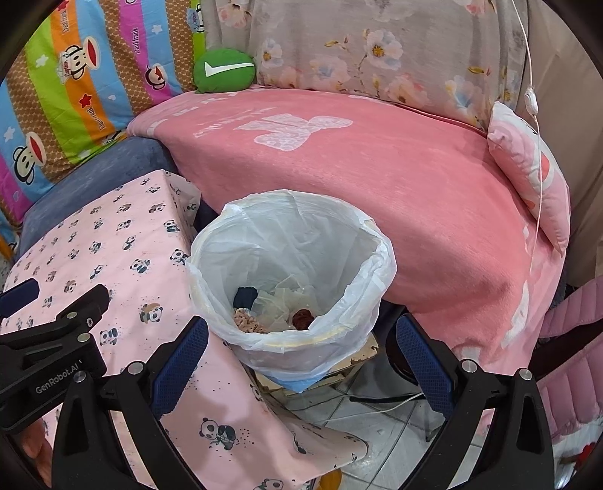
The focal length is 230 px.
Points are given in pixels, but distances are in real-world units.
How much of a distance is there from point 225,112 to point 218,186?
31.1 cm

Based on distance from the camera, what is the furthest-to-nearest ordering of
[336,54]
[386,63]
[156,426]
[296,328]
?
[336,54]
[386,63]
[296,328]
[156,426]

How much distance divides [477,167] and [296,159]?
42.2 centimetres

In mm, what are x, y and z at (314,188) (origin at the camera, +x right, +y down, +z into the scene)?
(19, -107, 373)

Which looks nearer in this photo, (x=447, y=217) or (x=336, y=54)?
(x=447, y=217)

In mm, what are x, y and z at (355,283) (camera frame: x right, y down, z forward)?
(55, 31, 243)

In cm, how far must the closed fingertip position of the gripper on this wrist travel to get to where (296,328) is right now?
27.6

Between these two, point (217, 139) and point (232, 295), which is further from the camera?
point (217, 139)

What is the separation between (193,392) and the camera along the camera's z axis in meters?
0.177

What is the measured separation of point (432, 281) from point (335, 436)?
28.1 centimetres

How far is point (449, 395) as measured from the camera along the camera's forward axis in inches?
2.24

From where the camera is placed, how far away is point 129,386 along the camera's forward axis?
5.3 centimetres

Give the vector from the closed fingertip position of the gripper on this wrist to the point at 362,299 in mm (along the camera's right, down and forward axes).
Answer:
(58, 9, 97)

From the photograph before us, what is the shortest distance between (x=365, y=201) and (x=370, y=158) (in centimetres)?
13.2

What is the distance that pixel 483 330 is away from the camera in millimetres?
252

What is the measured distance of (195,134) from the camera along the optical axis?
1.716ft

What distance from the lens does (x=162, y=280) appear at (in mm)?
263

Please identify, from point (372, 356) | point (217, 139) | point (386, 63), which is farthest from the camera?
point (386, 63)

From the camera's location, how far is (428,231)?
0.294m

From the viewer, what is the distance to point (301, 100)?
0.734 meters

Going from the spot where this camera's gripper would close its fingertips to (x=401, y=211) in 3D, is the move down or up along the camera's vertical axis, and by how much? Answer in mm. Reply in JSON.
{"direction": "up", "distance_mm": 97}

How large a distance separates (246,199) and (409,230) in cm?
24.5

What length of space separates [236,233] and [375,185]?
9.02 inches

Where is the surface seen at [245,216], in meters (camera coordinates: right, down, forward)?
(-0.088, -0.057, 0.348)

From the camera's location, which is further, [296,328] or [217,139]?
[217,139]

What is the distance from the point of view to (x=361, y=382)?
2.734 ft

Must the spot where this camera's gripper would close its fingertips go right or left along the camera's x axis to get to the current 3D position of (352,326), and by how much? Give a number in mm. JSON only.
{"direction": "right", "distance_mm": 46}
